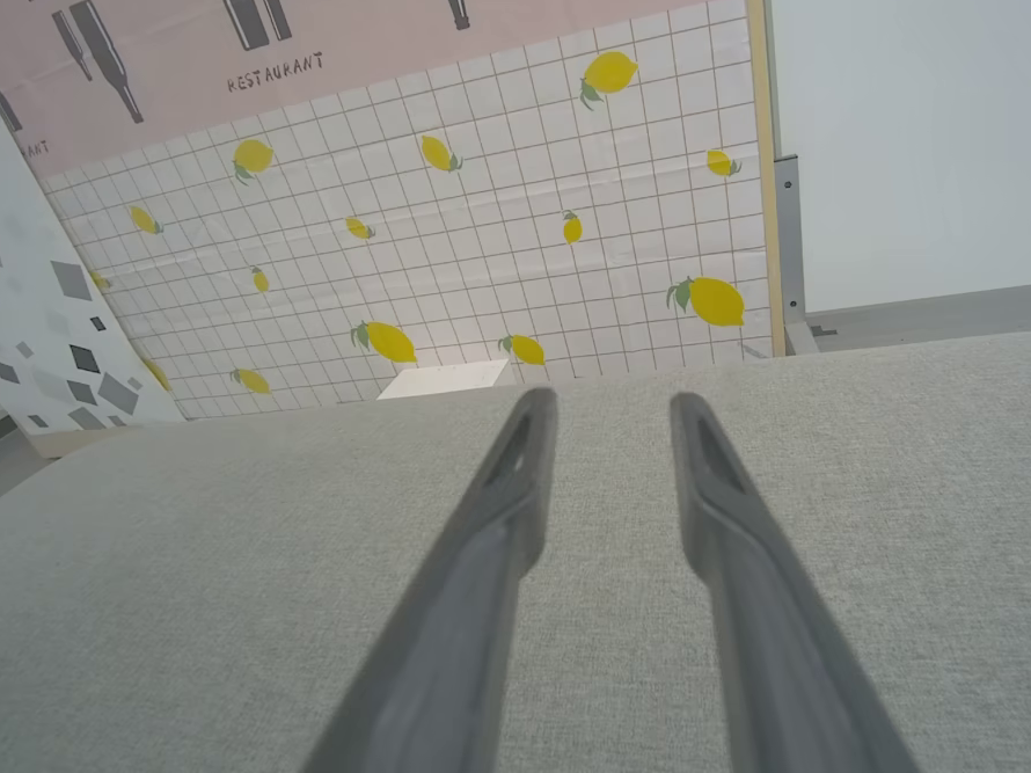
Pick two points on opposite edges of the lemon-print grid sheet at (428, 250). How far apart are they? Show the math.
Actual size ≈ 45.1 cm
Edges: (390, 80), (453, 363)
Size in the image = √((453 - 390)² + (363 - 80)²) = 290 px
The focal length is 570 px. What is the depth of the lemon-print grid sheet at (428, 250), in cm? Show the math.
Depth = focal length · actual size / size in the image = 570 · 45.1 / 290 = 88.6 cm
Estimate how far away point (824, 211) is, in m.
0.938
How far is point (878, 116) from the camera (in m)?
0.859
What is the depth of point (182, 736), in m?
0.219
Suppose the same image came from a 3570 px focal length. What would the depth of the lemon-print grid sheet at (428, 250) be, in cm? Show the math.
Depth = focal length · actual size / size in the image = 3570 · 45.1 / 290 = 555.2 cm
